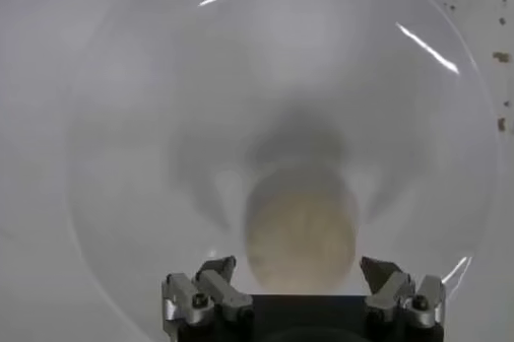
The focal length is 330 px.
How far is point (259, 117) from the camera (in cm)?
25.2
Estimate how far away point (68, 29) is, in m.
0.245
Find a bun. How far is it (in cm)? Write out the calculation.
Position in the image: (302, 237)
Edge pixels: (246, 242), (355, 242)
Size in pixels = 355 - 246 = 109 px
Actual size ≈ 8.8 cm
Distance from the camera = focal length · actual size / size in pixels = 330 · 8.8 / 109 = 26.6 cm
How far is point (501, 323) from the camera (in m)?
0.279
